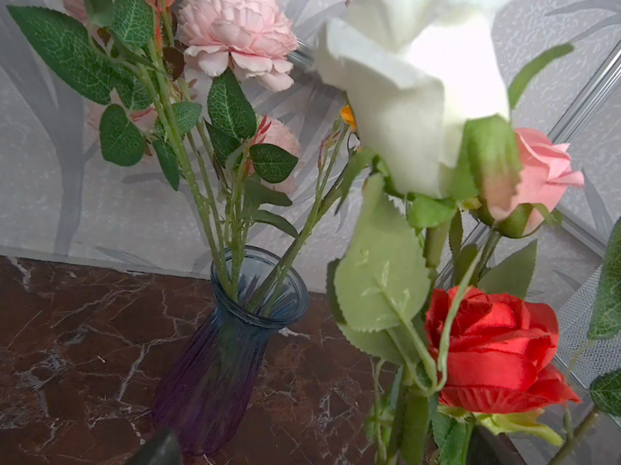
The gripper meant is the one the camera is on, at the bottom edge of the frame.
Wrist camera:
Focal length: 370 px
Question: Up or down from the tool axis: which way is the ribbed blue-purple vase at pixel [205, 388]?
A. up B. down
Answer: B

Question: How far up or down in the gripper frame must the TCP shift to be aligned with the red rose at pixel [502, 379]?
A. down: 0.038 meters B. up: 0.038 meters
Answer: A

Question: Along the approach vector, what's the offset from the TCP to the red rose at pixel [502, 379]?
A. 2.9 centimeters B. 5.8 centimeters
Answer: B

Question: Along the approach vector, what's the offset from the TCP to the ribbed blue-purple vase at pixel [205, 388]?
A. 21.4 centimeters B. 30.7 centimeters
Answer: A

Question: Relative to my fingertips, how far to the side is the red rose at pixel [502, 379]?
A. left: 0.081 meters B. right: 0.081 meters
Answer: B

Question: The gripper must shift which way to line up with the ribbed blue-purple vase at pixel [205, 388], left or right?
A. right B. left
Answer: B

